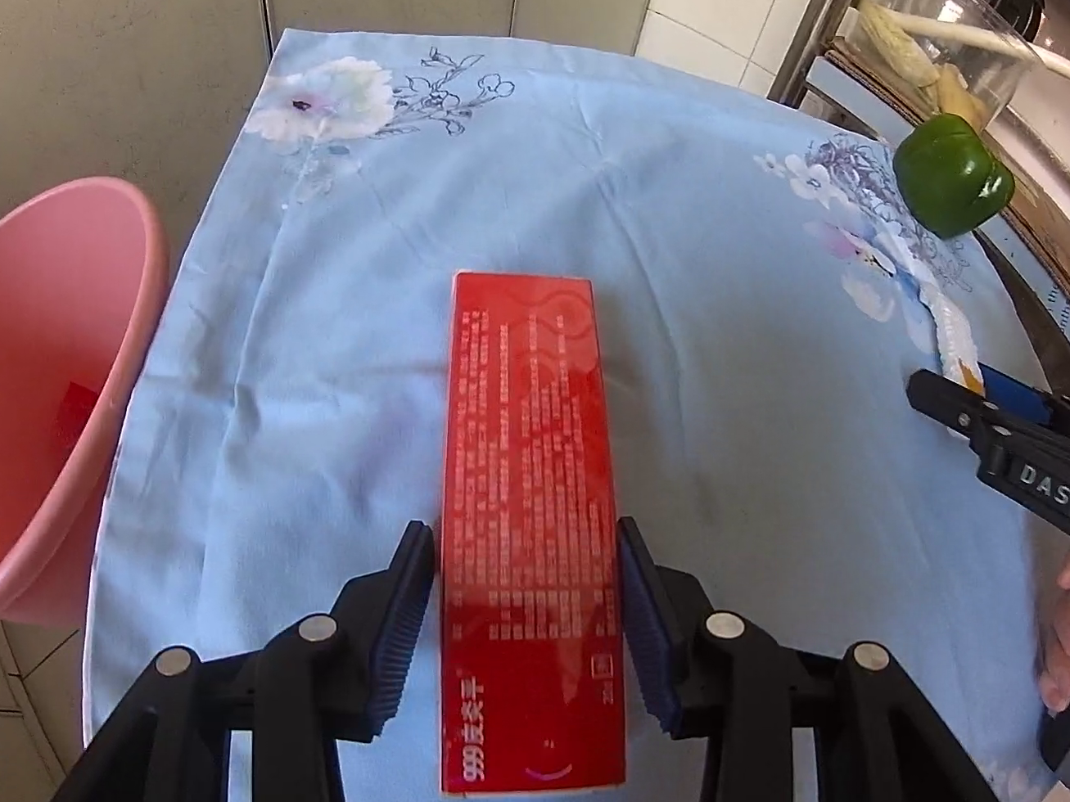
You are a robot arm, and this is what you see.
### Between the blue flowered cloth and the long red carton, which is at greater depth?
blue flowered cloth

### What is the Euclidean distance between the blue flowered cloth at (693, 179) and the long red carton at (533, 506), in mm? Leave out the unit.
193

### Width across the long red carton, please. (Unit: mm) Leave out the unit.
38

